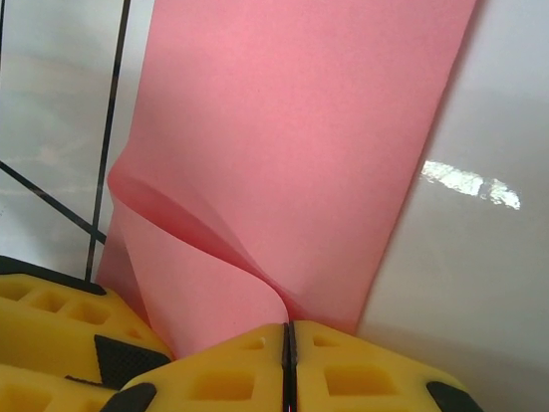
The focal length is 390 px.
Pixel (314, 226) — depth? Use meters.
0.094
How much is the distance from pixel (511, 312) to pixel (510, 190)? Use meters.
0.022
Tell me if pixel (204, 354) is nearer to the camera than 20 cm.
Yep.
